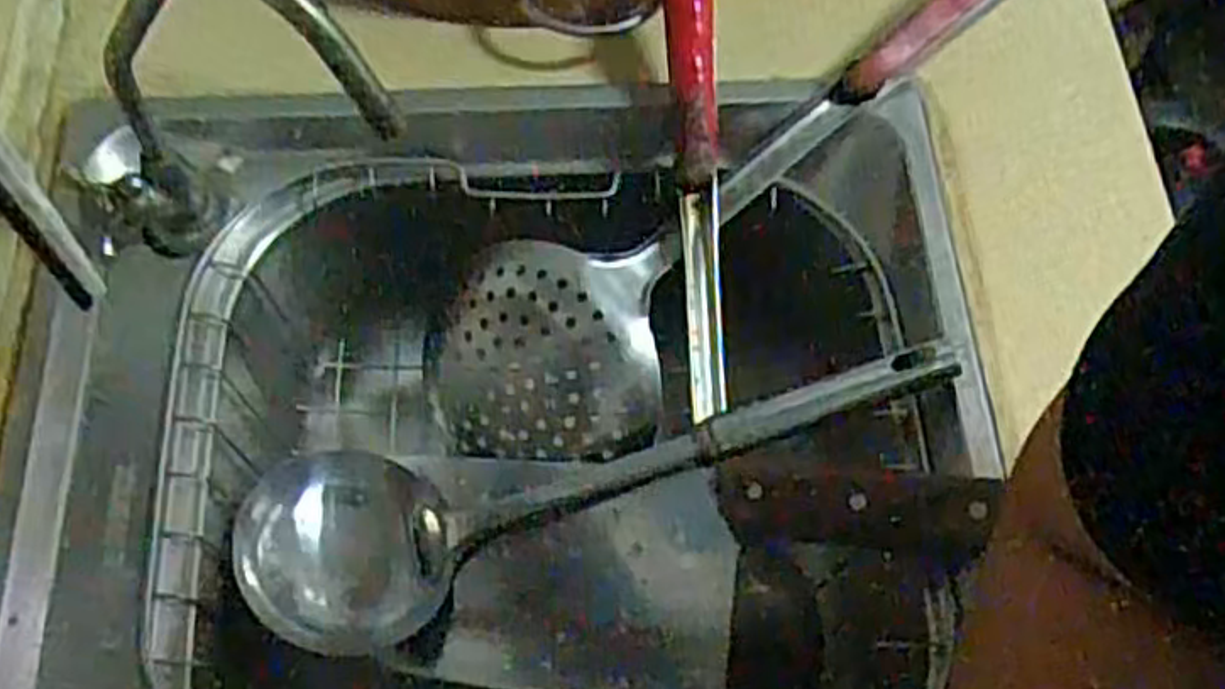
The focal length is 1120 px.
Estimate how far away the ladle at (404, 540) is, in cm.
48.0
